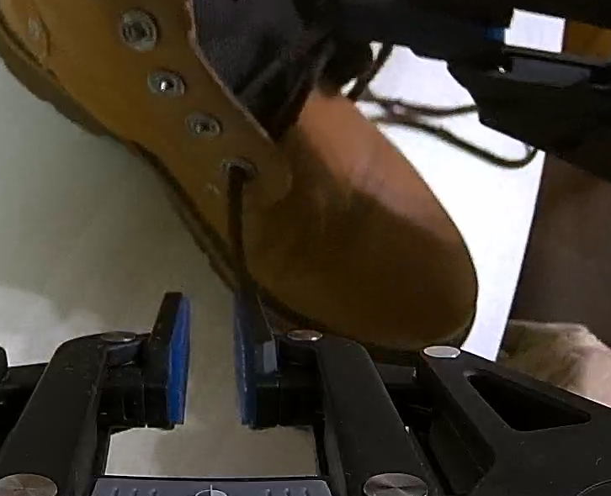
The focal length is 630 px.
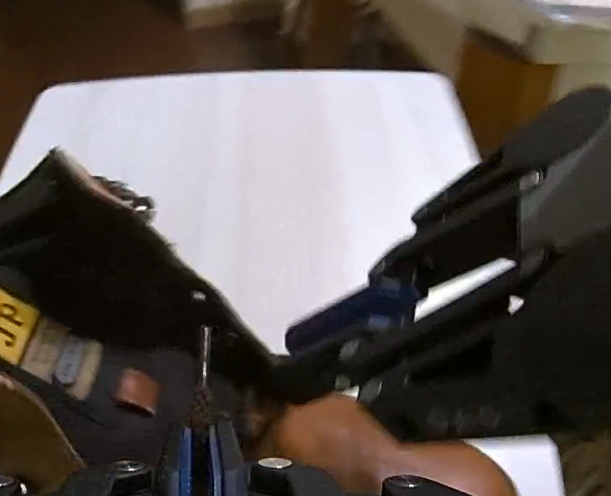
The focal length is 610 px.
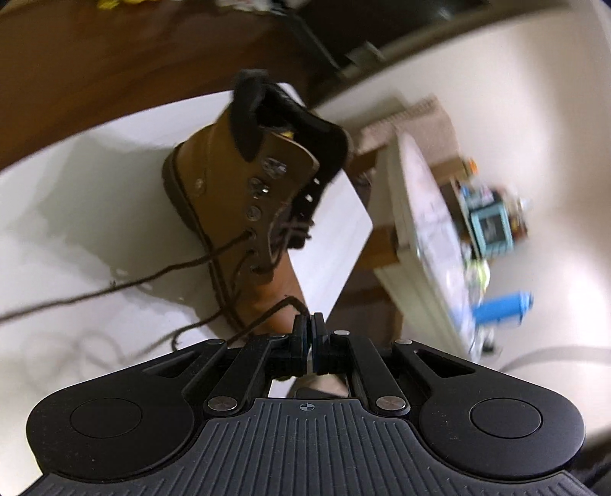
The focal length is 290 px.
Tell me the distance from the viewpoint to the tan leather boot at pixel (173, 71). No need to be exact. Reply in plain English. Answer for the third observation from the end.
Close to 186 mm.
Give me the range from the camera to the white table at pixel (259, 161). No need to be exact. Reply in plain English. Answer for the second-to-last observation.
Roughly 483 mm.
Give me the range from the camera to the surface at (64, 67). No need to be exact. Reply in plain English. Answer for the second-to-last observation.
Close to 1863 mm.
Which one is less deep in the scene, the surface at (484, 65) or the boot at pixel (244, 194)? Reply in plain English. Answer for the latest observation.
Going with the boot at pixel (244, 194).
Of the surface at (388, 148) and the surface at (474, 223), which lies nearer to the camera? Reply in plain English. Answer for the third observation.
I'd say the surface at (388, 148).
